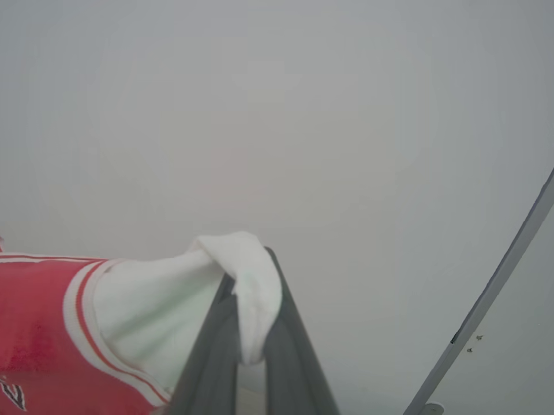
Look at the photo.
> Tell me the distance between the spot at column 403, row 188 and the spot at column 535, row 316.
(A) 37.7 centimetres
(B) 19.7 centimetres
A
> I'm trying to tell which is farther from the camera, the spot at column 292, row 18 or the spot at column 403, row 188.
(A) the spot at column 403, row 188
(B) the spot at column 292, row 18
A
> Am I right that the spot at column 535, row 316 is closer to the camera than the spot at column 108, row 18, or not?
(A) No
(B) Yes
A
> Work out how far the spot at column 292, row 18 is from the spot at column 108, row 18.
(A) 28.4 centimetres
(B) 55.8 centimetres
A
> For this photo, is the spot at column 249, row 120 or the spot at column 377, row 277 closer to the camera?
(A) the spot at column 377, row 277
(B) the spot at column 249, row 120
B
